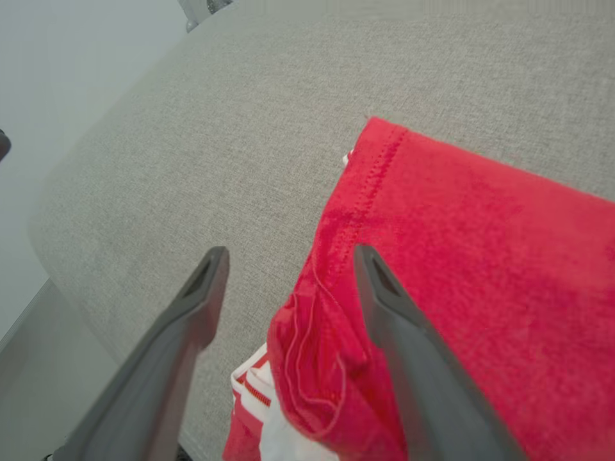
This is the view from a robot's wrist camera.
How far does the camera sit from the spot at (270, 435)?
132 mm, roughly.
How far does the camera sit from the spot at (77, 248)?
278 mm, roughly.
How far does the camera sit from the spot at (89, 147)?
356 mm, roughly.
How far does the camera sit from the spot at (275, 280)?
187 mm, roughly.
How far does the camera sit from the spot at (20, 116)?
571 mm, roughly.
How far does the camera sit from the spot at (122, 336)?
218 mm, roughly.
